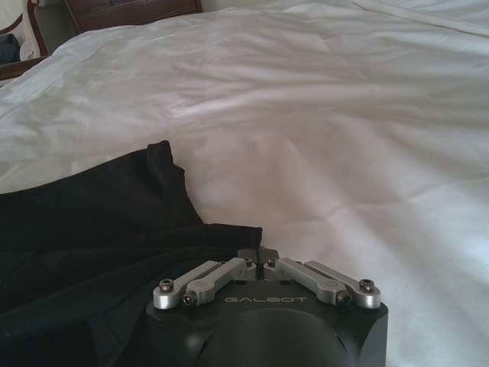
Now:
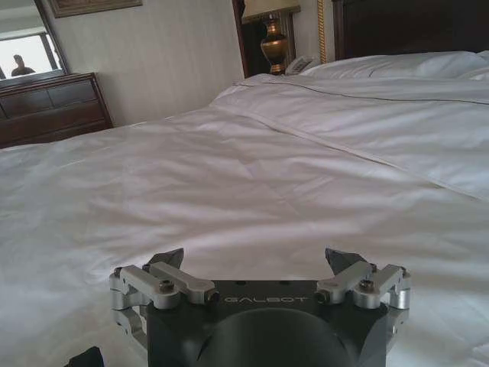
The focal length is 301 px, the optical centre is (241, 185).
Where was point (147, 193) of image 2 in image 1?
[224, 59]
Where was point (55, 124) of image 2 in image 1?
[151, 13]
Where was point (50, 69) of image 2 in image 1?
out of view
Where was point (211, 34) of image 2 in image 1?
out of view
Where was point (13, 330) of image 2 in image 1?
[114, 137]
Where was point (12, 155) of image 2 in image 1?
[115, 32]
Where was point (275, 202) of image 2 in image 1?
[344, 70]
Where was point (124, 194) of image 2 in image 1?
[204, 59]
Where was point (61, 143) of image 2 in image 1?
[155, 23]
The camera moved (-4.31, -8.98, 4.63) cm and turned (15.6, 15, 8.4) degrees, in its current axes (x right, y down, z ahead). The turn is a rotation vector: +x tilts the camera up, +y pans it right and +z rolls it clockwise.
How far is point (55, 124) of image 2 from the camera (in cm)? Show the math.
In image 1: (151, 13)
Lens distortion: small
With the camera's turn undone = (151, 13) rotated by (-15.6, -15, -8.4) degrees = (51, 115)
Parallax in y = 115 − 124 = -9 px, too small to triangulate
Depth ≈ 257.7 cm
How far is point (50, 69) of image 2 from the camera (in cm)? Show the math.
In image 1: out of view, so can't triangulate
Depth ≈ 278.9 cm
